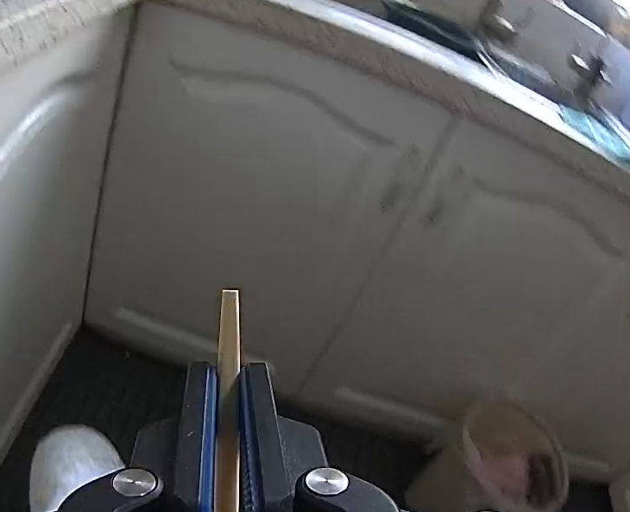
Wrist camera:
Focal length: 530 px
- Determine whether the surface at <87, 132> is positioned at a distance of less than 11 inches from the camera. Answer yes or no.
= no
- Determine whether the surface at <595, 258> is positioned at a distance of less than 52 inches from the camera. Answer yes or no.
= yes
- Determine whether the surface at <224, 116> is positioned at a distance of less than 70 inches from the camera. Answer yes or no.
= yes
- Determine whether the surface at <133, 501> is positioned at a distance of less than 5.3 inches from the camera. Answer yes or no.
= yes
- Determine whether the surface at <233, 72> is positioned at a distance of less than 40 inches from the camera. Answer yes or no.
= yes
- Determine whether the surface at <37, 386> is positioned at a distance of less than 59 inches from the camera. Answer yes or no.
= yes
